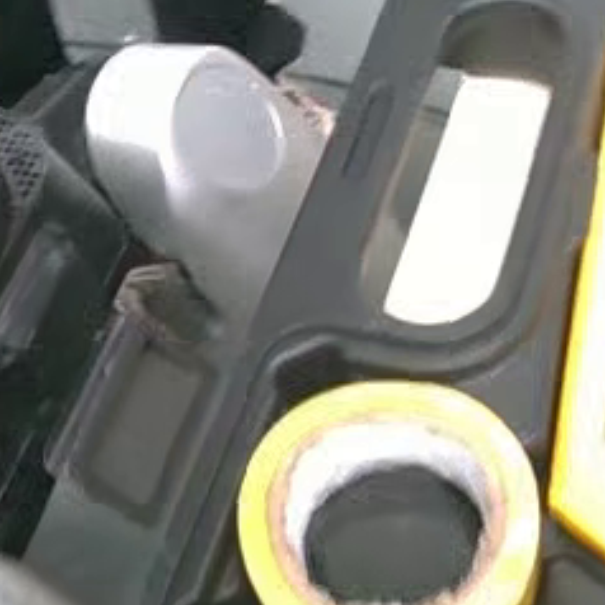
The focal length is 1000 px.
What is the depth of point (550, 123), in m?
0.206
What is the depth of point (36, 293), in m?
0.307
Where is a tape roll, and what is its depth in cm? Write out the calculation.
Pixel: (352, 433)
Opposite edges: (240, 536), (537, 536)
Size in the image = 537 - 240 = 297 px
Physical size ≈ 4.7 cm
Distance = focal length · physical size / size in the image = 1000 · 4.7 / 297 = 15.8 cm
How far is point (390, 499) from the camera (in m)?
0.179
